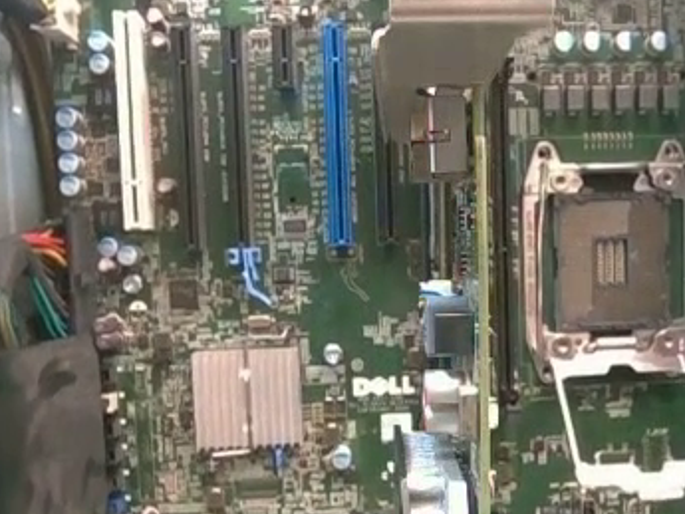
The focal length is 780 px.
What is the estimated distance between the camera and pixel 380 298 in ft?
1.092

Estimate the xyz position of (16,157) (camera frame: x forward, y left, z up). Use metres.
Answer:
(0.313, 0.125, 0.038)

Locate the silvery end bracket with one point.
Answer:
(443, 8)

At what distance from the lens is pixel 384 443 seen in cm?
33.3

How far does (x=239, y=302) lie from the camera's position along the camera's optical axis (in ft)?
1.093

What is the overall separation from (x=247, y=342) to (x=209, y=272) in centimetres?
3.3

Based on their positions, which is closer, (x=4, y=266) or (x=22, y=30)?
(x=4, y=266)

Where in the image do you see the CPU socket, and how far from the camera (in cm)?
[612, 255], 33.0 cm

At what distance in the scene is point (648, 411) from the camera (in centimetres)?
33.2

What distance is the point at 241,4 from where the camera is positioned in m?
0.334

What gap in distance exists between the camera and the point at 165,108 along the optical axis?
1.095 ft

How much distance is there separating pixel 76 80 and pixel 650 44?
0.238 m

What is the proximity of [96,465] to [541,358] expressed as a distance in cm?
18.4

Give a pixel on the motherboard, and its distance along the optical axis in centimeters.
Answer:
(267, 227), 33.3 centimeters

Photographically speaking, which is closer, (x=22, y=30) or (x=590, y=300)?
(x=22, y=30)

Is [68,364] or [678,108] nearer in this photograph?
[68,364]

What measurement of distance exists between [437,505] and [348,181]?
219mm

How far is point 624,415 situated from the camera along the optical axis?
1.091 feet

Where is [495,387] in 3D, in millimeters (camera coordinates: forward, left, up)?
(329, -66, -56)

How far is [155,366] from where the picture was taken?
13.14 inches
